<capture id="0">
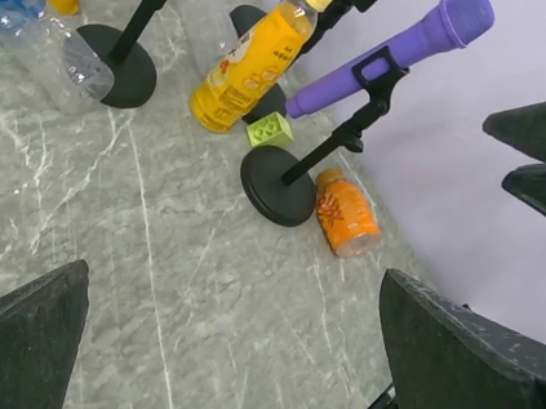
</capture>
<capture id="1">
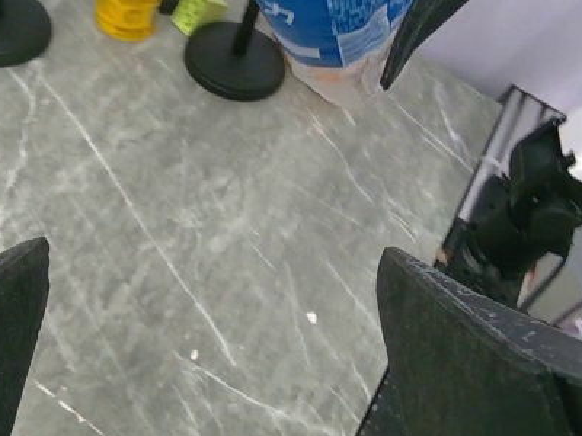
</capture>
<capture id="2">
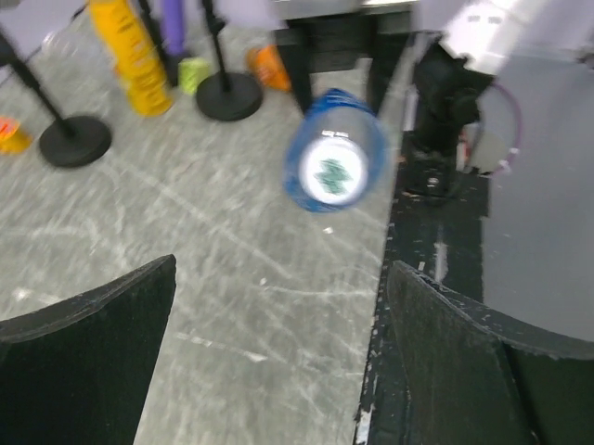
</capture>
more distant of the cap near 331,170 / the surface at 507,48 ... surface at 507,48
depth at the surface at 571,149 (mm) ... 521
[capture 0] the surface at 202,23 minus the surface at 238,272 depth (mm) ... 145
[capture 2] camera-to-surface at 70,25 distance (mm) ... 748
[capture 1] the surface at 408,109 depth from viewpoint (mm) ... 681
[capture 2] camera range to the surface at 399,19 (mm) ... 210
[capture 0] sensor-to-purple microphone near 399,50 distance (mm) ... 500
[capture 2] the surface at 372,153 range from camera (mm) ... 198
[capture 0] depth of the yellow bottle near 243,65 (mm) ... 563
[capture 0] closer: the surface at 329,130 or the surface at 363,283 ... surface at 363,283
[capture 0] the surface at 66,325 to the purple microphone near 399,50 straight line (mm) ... 450
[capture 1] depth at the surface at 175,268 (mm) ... 465
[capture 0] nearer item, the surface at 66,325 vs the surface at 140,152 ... surface at 66,325
